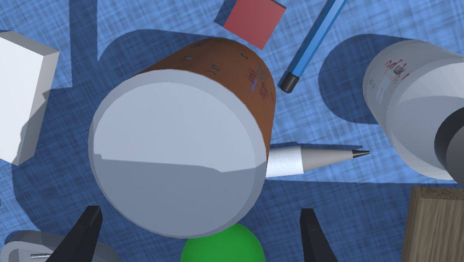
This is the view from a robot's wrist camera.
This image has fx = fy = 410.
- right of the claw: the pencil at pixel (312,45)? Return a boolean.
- true
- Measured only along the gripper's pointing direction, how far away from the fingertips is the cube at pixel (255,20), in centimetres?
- 12.5 cm
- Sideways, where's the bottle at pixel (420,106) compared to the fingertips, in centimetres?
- right: 8.5 cm
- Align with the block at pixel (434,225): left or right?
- right
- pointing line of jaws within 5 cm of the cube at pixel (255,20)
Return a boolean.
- true
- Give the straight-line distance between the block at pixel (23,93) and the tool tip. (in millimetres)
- 188 mm
